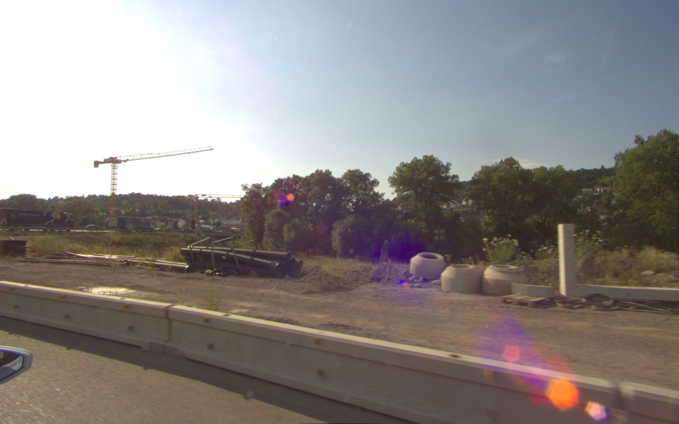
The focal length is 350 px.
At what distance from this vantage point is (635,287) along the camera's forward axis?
9198mm

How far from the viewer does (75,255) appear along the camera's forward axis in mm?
20612

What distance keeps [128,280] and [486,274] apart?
1249 centimetres

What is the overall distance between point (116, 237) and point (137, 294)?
8370cm

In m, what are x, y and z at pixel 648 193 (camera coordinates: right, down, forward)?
(68.84, -5.27, 77.56)

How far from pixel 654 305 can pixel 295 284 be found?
380 inches

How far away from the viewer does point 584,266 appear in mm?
10407

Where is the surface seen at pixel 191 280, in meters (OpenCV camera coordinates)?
(-5.23, 2.11, 12.21)

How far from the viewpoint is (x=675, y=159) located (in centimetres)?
7598

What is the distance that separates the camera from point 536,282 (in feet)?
34.9

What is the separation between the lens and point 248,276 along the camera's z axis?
14.8 metres

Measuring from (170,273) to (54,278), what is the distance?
13.1ft

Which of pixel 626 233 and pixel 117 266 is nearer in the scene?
pixel 117 266

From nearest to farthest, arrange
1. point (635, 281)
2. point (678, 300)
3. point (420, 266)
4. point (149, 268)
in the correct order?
point (678, 300) → point (635, 281) → point (420, 266) → point (149, 268)

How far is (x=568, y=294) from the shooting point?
885cm

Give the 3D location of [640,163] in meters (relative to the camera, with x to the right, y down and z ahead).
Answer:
(66.57, -11.73, 76.92)

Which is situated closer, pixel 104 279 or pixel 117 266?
pixel 104 279

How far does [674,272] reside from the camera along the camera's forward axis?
932 cm

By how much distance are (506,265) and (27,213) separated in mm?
89817

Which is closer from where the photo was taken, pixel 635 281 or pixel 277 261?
pixel 635 281

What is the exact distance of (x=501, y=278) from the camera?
9.89 meters

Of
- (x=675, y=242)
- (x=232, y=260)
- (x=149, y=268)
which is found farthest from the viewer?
(x=675, y=242)

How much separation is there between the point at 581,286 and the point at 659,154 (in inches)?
3601
